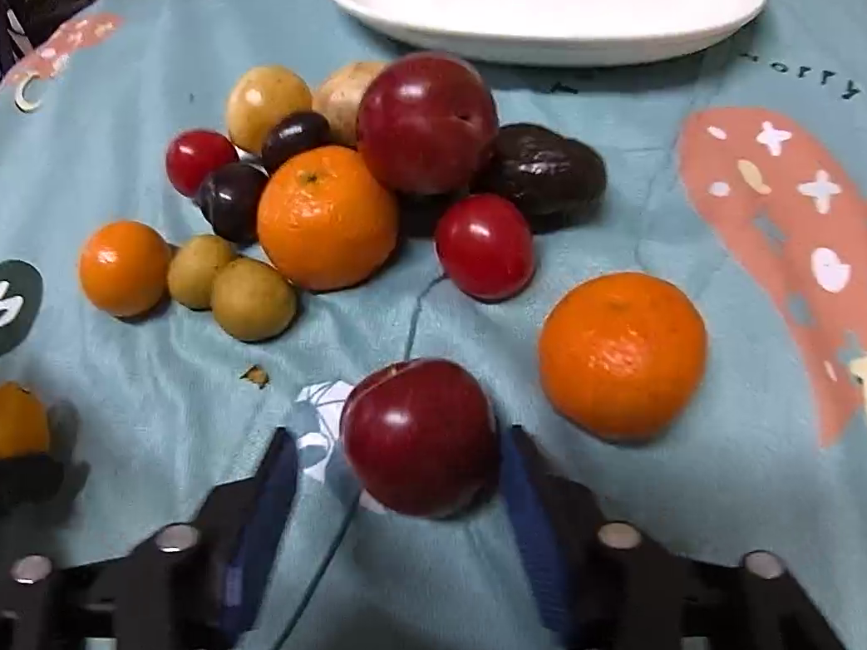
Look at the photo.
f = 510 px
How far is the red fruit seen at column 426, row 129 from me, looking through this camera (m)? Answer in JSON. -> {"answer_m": 0.130}
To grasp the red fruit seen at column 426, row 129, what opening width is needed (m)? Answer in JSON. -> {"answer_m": 0.039}
